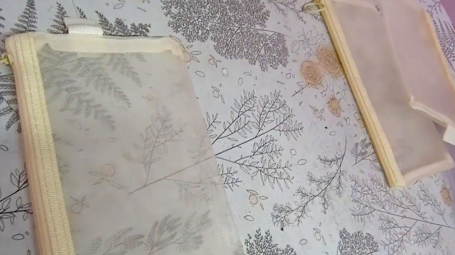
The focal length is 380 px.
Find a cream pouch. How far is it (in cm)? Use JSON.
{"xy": [142, 254], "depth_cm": 22.4}
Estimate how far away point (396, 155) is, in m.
0.38
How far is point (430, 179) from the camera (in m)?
0.42
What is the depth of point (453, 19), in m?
0.69
